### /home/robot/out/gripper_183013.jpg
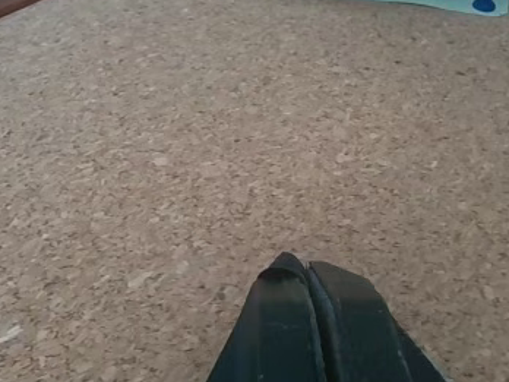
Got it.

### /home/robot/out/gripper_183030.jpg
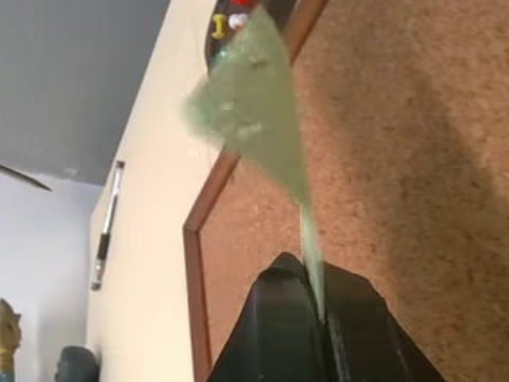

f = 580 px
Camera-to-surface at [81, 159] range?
approx. 81.6 centimetres

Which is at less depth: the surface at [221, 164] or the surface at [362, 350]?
the surface at [362, 350]

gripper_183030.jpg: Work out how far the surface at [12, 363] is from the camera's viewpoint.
approx. 58.6 centimetres

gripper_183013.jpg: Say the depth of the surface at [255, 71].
approx. 16.6 centimetres

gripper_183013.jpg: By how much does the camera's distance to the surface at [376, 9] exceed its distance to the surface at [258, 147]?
approx. 5.3 centimetres

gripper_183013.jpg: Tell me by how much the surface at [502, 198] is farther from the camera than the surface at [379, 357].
approx. 5.7 centimetres

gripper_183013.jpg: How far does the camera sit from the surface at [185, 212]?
approx. 12.4 centimetres

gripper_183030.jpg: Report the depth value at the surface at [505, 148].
approx. 12.1 centimetres

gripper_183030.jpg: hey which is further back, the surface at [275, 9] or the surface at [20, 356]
the surface at [20, 356]

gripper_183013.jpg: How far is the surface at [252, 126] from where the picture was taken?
approx. 14.7 centimetres

